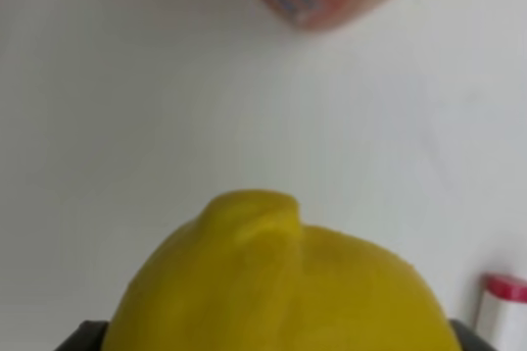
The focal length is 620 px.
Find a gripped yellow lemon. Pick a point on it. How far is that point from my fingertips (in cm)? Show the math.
Where the fingertips would meet: pixel (265, 343), depth ≈ 12.4 cm
Gripped yellow lemon: pixel (261, 323), depth ≈ 7.9 cm
Ahead = object depth - fingertip depth = 7.9 - 12.4 = -4.5 cm
Right of the fingertips ≈ -0.2 cm
Down from the fingertips ≈ -1.3 cm
Straight-line distance = √(ahead² + right² + down²) = √((-4.5)² + (-0.2)² + (-1.3)²) = 4.7 cm
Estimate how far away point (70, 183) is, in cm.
17.1
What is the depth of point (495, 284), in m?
0.189
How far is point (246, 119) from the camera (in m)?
0.173
